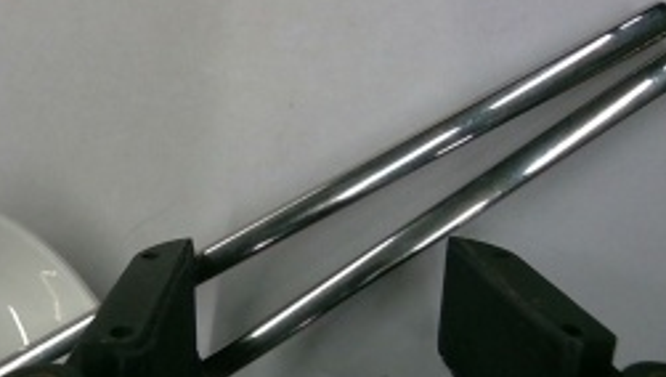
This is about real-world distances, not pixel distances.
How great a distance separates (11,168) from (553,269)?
0.377 feet

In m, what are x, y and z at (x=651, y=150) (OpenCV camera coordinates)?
(0.060, -0.007, 0.117)

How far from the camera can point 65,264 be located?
4.22 inches

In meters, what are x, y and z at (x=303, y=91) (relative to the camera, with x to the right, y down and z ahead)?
(-0.006, -0.020, 0.121)

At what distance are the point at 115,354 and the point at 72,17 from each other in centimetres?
9.0

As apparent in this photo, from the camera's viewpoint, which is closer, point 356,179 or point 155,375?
point 155,375

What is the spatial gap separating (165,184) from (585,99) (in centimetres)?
8.6

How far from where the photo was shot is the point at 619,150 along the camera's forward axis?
4.62 inches

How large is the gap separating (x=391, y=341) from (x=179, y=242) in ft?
0.16

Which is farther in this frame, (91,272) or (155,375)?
(91,272)

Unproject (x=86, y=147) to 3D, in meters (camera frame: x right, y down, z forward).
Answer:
(-0.053, -0.009, 0.121)

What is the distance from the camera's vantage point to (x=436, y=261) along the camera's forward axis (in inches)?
4.56

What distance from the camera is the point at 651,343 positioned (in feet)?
0.37

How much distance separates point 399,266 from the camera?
0.12 meters

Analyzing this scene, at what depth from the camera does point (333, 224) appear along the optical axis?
0.384 feet

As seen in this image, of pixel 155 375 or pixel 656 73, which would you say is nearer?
pixel 155 375

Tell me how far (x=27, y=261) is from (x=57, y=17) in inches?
2.16

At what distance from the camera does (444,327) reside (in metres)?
0.10

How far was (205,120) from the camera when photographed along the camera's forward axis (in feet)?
0.40

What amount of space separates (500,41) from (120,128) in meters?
0.08

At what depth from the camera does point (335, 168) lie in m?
0.12
